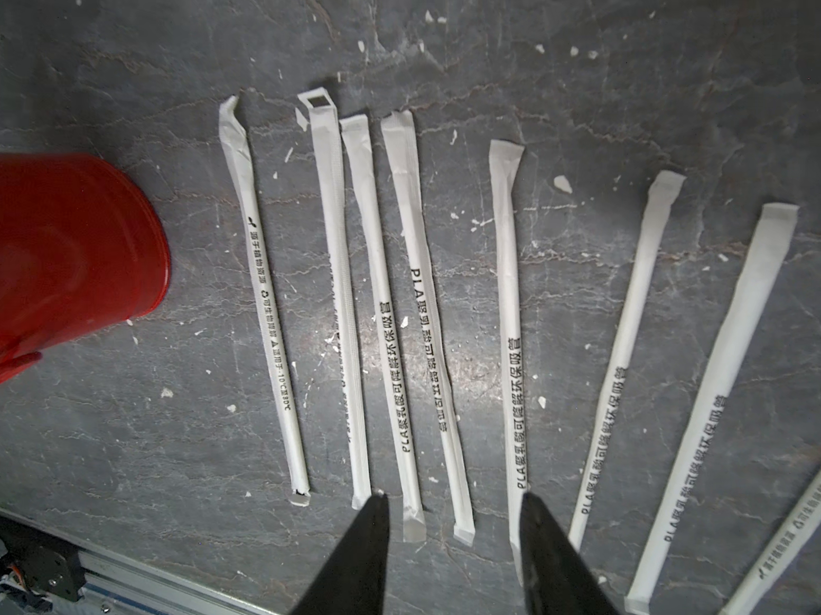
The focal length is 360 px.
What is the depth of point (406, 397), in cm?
21.0
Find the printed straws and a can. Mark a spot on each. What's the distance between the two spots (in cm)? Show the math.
Printed straws: at (510, 320), depth ≈ 17.6 cm
Can: at (52, 254), depth ≈ 16.0 cm
Difference across the image ≈ 21.1 cm
Depth difference = 17.6 - 16.0 = 1.6 cm
Straight-line distance = √(difference across the image² + depth difference²) = √(21.1² + 1.6²) = 21.2 cm
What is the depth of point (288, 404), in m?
0.223
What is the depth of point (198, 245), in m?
0.204
